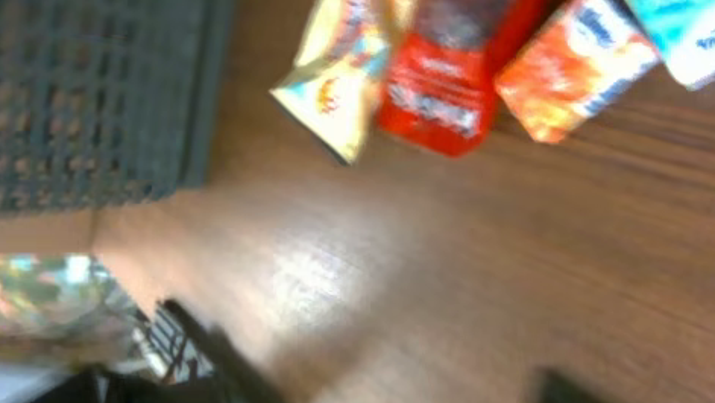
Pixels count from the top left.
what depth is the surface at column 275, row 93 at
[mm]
about 455 mm
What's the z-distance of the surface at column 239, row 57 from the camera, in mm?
about 576 mm
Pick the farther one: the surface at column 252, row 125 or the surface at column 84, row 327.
the surface at column 84, row 327
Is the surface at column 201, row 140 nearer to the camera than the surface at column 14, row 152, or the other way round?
the surface at column 14, row 152
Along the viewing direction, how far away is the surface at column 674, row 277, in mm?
about 277 mm
